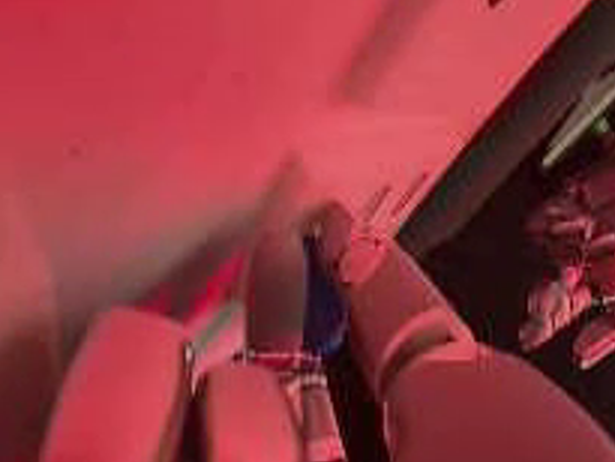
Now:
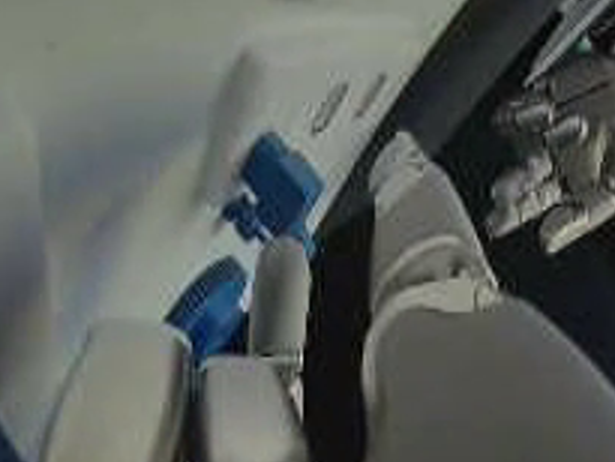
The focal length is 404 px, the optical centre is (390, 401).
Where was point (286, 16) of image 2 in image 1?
[337, 120]
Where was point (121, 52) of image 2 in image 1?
[155, 159]
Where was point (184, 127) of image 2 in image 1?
[220, 237]
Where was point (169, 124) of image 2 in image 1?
[205, 234]
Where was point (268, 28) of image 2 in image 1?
[319, 134]
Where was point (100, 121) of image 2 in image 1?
[127, 234]
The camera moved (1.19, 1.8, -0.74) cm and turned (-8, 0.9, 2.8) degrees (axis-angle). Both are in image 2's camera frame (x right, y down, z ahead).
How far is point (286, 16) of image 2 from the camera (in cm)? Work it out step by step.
Same point in image 1: (337, 120)
Lens distortion: too large to triangulate
Estimated depth ≈ 9.4 cm
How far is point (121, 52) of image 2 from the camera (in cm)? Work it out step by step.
Same point in image 1: (155, 159)
Lens distortion: too large to triangulate
Estimated depth ≈ 6.0 cm
